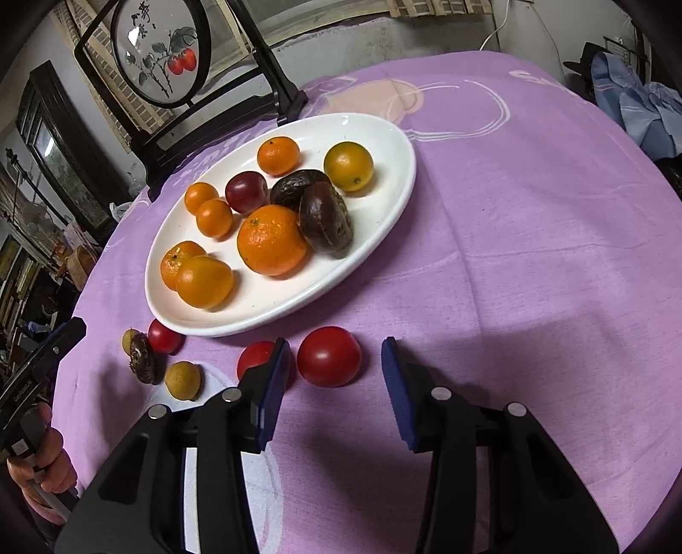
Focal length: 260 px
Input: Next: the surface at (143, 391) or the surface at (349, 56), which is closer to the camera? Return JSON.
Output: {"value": "surface at (143, 391)"}
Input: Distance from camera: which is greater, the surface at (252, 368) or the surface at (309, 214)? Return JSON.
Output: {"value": "surface at (309, 214)"}
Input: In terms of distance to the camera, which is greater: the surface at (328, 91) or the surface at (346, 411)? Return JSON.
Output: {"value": "surface at (328, 91)"}
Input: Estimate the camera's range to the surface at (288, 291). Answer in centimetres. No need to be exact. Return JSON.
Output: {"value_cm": 16}
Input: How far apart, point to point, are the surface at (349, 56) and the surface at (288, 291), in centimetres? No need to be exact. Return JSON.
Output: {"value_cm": 99}
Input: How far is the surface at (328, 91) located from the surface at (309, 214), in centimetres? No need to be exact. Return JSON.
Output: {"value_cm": 37}
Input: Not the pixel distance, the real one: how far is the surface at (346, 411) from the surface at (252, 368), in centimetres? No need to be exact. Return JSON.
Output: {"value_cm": 5}
